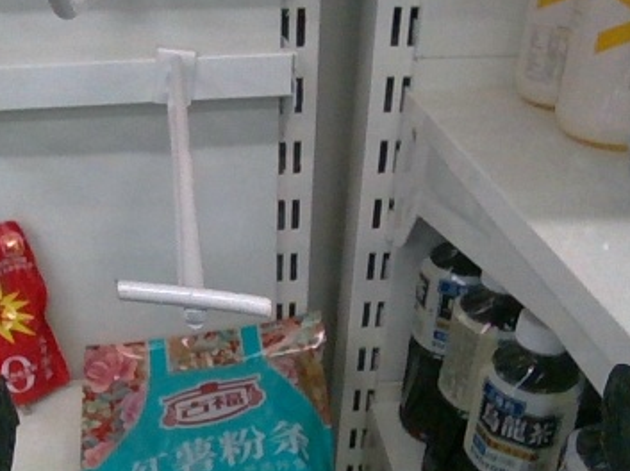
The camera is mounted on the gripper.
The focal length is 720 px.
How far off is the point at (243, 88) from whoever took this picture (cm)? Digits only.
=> 48.2
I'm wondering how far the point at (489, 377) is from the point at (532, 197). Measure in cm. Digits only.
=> 12.8
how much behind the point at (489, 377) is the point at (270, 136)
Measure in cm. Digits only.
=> 8.7
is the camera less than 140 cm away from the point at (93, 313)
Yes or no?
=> Yes.
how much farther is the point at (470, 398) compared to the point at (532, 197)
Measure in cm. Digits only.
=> 13.0
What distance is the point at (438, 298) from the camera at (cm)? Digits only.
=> 56.1
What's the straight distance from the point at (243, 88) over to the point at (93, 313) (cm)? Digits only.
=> 22.5
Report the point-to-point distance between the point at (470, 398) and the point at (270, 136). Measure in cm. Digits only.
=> 23.7
